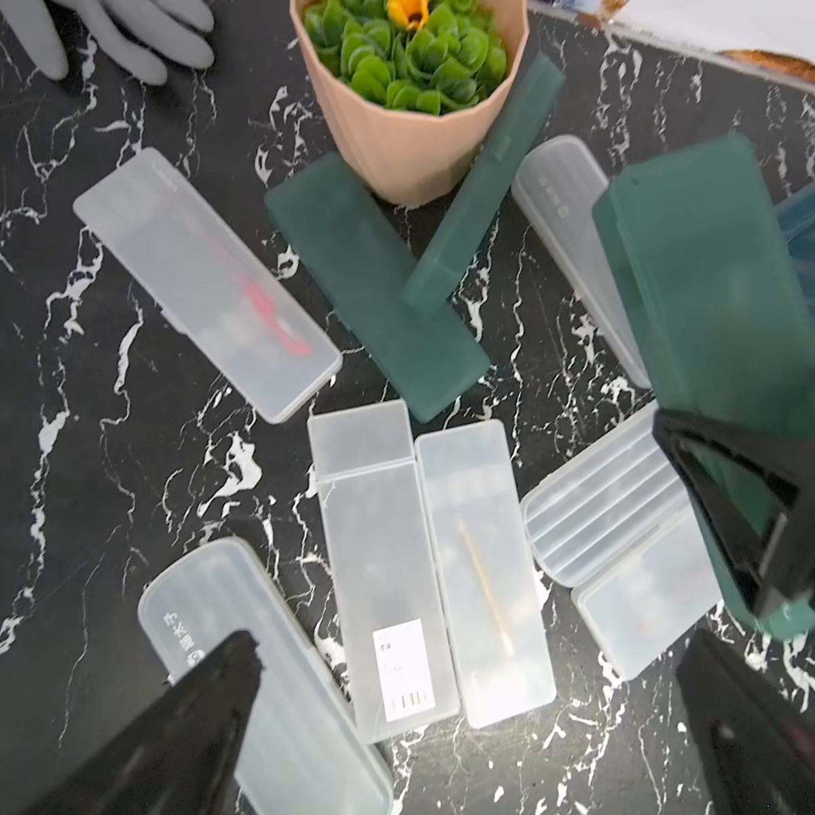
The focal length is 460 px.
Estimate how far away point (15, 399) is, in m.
0.309
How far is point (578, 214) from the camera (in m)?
0.385
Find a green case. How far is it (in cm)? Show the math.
Location: (323, 210)
Edges: (295, 174), (457, 397)
Span in the image = √((457 - 295)² + (397 - 174)²) = 276 px
Physical span ≈ 19.3 cm
Depth = focal length × physical span / span in the image = 460 × 19.3 / 276 = 32.2 cm
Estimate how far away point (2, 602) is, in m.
0.295
